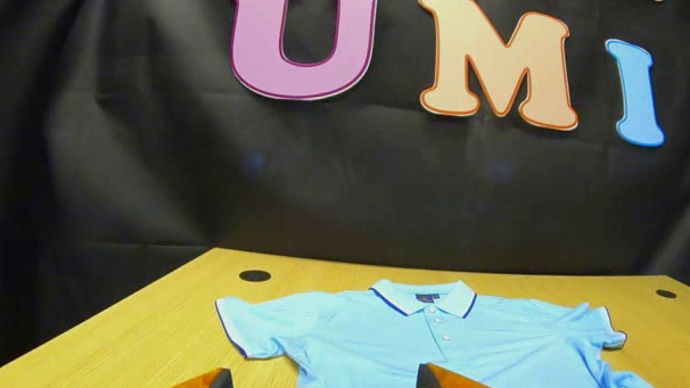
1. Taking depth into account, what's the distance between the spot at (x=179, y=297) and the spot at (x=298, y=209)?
approx. 0.301m
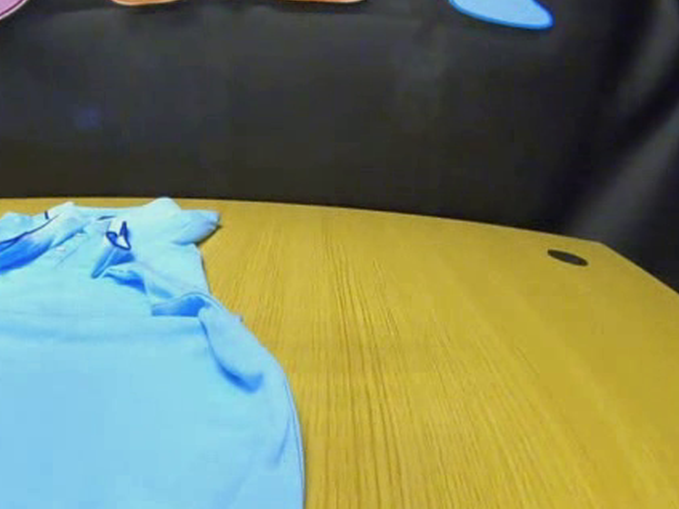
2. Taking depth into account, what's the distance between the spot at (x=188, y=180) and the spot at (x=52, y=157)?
approx. 0.212m
